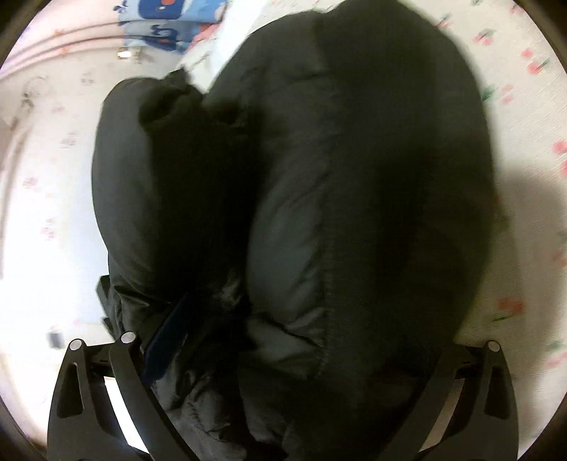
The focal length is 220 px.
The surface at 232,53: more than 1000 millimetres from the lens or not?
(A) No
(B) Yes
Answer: A
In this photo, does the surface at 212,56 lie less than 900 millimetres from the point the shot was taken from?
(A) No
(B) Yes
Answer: B
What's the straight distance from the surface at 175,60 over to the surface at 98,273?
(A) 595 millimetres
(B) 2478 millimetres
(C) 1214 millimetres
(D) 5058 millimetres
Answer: C
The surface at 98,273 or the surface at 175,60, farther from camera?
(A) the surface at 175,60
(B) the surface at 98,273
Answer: A
